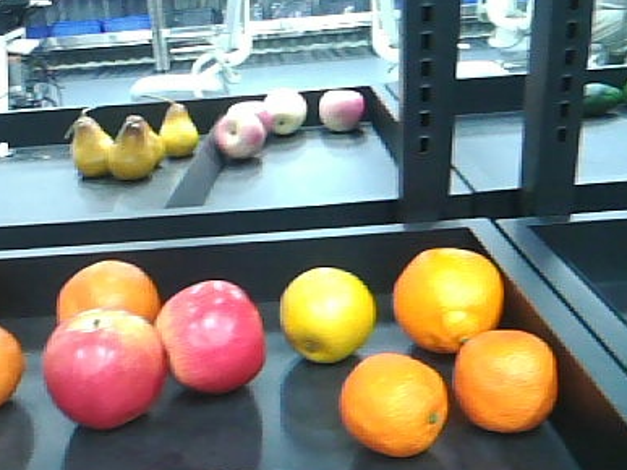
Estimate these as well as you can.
- Tell me if the lemon located at (x=328, y=308) would slide into a 51 millimeters opening without touching the sides.
(1) No
(2) Yes
- 1
